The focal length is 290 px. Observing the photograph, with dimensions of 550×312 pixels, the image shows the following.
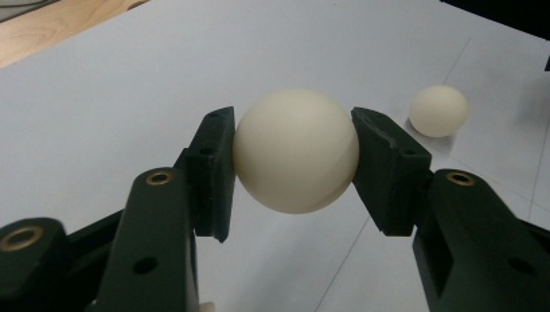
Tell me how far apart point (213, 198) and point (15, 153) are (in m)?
0.188

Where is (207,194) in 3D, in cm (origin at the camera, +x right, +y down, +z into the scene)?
(-1.9, 1.1, 8.2)

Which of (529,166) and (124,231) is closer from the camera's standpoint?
(124,231)

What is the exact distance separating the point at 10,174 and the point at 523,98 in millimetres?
423

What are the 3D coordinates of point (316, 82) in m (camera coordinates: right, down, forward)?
(0.037, -0.066, 0.262)

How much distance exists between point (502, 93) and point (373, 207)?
0.278 metres

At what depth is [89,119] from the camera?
213 millimetres

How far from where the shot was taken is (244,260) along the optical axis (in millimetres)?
166

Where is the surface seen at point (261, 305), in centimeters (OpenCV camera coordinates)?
(-0.7, 8.0, 15.4)

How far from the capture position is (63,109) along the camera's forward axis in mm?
215

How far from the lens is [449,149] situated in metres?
0.232

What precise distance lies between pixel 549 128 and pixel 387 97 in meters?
0.146

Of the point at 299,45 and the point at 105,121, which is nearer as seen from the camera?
the point at 105,121

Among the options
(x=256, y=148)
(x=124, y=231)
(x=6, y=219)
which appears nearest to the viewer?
(x=124, y=231)

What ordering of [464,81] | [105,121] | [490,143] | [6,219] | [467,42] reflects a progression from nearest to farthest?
[6,219], [105,121], [490,143], [464,81], [467,42]

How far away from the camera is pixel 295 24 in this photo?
0.312 metres

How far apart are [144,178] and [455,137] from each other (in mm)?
247

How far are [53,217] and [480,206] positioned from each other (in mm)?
206

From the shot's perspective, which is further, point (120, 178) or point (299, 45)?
point (299, 45)

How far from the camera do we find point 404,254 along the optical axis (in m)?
0.178

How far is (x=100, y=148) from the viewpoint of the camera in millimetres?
198

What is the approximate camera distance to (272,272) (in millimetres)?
164

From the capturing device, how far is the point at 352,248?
177 millimetres
